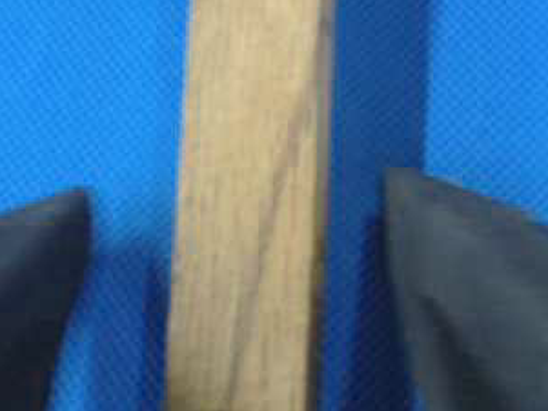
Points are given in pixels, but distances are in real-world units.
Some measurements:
**Length of the straight line joining the point at x=536, y=86 and the point at x=352, y=220?**
31 millimetres.

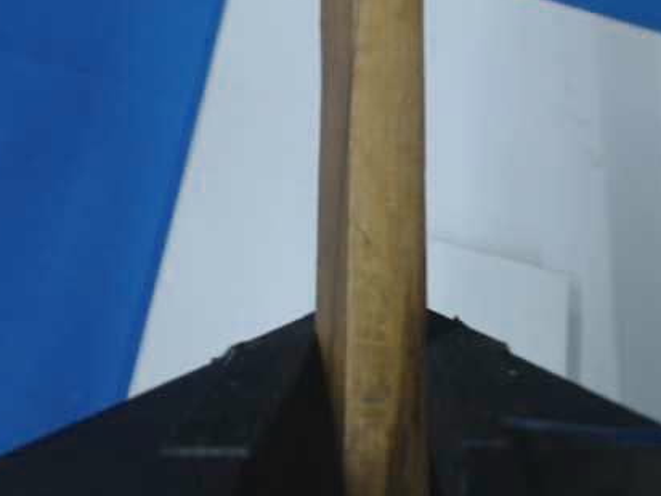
**Length of the straight line joining the point at x=612, y=188 and the point at x=533, y=305?**
76 millimetres.

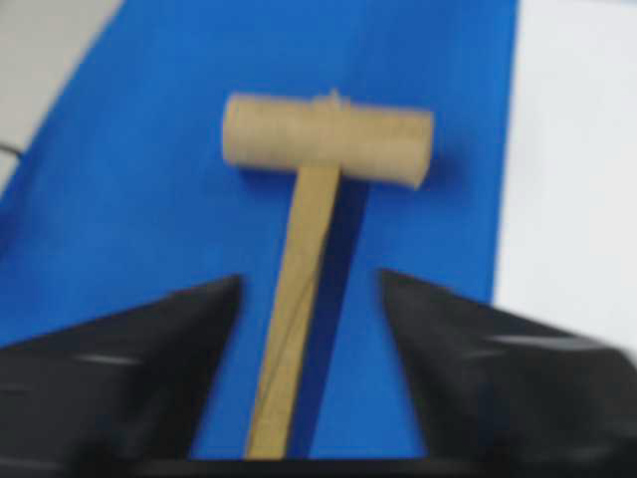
**Length of the straight line joining the point at x=333, y=244 and the point at x=364, y=258?**
19 millimetres.

